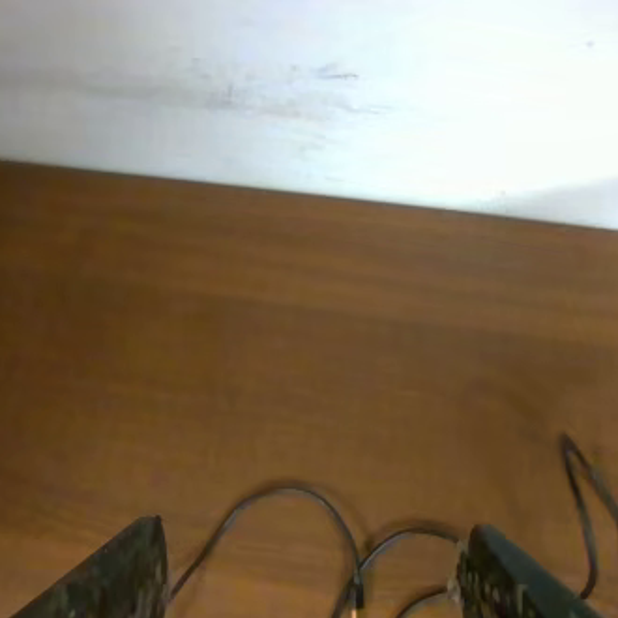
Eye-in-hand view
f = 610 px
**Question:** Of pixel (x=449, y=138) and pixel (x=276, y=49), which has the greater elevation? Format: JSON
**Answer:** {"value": "pixel (x=276, y=49)"}

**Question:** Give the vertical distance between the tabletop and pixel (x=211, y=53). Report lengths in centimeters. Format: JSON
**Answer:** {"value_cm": 18.4}

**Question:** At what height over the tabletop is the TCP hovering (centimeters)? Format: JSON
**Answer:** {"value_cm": 47.0}

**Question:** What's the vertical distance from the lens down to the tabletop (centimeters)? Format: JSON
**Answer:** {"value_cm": 57.0}

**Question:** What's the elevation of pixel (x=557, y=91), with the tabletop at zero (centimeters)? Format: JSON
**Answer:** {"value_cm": 17.8}

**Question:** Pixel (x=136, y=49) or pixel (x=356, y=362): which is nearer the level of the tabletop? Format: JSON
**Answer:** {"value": "pixel (x=356, y=362)"}

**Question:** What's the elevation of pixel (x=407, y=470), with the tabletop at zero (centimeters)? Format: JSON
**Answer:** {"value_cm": 0.0}

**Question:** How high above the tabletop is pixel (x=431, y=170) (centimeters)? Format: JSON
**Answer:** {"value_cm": 5.8}

